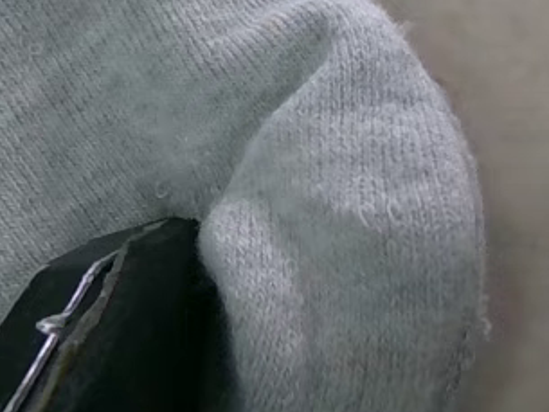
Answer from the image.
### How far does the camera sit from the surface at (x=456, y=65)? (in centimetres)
11.3

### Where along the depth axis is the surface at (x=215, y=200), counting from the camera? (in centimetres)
9.7

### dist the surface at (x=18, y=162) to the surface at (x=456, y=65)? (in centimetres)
6.7

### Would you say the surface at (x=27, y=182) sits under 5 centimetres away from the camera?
no

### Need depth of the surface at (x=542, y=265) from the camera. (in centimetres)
9.9

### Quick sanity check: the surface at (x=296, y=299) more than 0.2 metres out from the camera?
no

